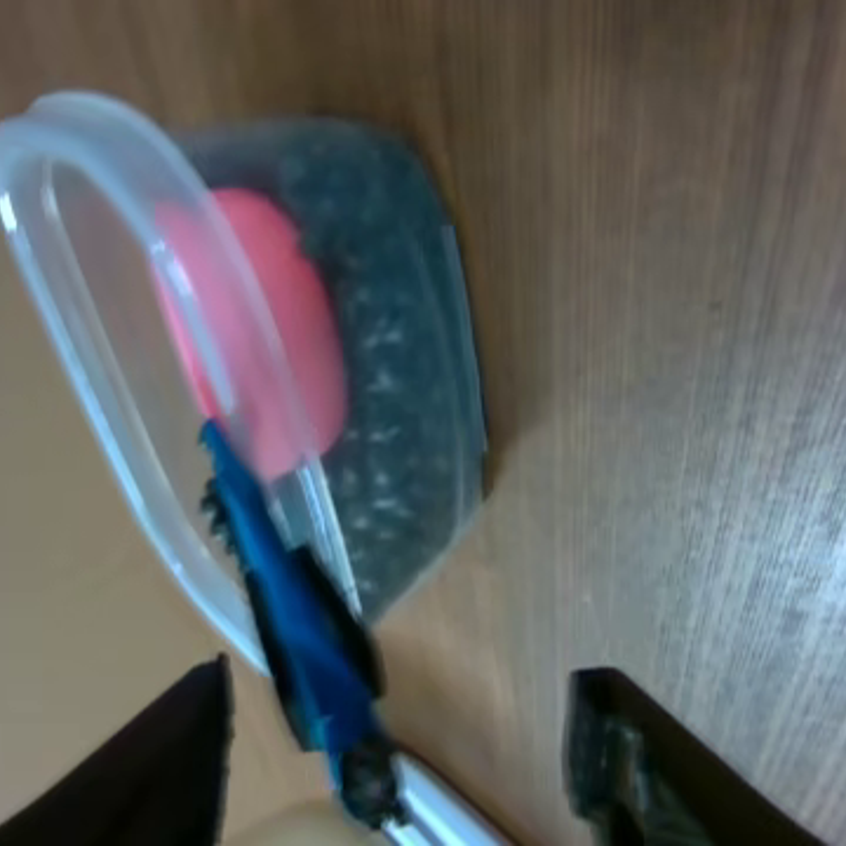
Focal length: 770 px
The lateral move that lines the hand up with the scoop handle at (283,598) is 1.8 centimeters left.
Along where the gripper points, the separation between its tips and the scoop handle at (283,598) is 1.5 centimeters.
